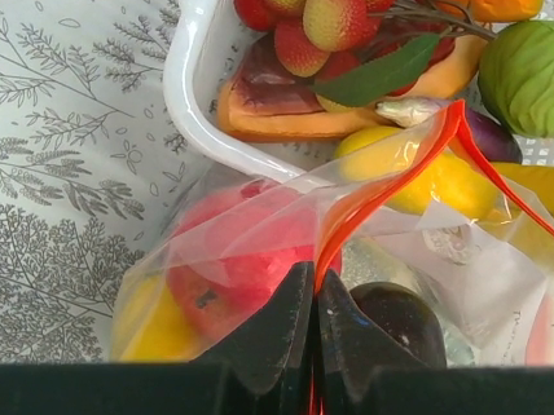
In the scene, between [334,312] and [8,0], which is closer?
[334,312]

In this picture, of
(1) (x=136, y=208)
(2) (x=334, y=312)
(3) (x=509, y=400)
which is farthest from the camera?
(1) (x=136, y=208)

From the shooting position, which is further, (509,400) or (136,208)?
(136,208)

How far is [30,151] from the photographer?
1.019 feet

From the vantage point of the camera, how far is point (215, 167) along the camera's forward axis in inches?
13.89

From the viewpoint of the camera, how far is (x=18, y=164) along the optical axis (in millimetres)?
308

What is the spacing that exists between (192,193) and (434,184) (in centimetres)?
16.0

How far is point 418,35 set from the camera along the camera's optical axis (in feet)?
1.034

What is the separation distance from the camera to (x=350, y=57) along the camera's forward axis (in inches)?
12.15

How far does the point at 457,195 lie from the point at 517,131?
11.2cm

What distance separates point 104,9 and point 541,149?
14.22 inches

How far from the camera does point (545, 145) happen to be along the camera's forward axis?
16.72 inches

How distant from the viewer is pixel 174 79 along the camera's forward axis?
24.1 centimetres

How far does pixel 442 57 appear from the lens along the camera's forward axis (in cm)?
40.2

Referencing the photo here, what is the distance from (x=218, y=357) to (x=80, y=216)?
26.4 centimetres

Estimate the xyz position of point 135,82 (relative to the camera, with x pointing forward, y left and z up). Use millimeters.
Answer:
(335, 90, 81)

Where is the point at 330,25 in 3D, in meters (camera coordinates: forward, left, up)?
(0.276, -0.029, 0.099)

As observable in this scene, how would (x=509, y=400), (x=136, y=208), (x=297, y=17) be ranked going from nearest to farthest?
(x=509, y=400)
(x=297, y=17)
(x=136, y=208)

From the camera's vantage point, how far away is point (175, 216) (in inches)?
13.54

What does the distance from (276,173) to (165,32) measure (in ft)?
0.486

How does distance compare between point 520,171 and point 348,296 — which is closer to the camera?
point 348,296

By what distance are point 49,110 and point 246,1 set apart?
0.453 feet

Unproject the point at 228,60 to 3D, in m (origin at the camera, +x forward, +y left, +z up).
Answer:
(0.353, 0.033, 0.101)
